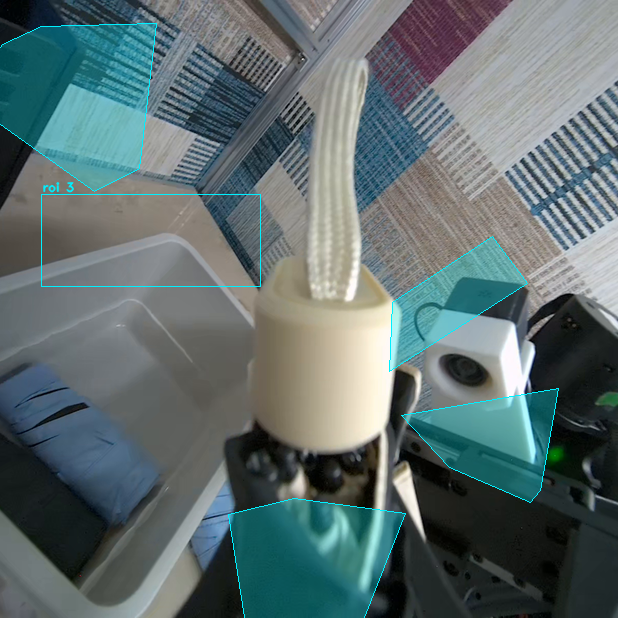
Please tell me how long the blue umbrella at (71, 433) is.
It comes to about 16.0 cm.
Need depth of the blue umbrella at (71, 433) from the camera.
The blue umbrella at (71, 433) sits about 31.3 cm away.
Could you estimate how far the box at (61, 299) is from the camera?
I'd say 31.9 cm.
